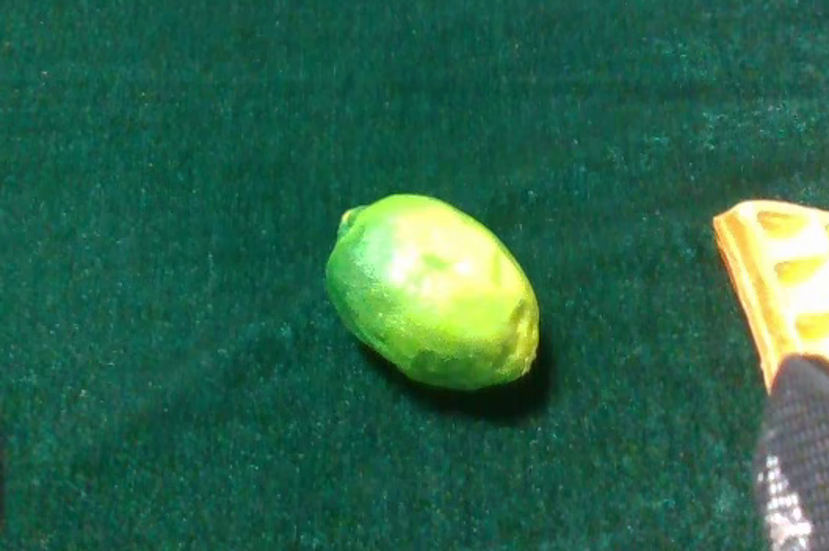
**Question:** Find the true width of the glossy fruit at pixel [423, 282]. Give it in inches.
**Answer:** 2.3 in

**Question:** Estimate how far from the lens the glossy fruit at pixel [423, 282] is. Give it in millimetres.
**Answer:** 333 mm

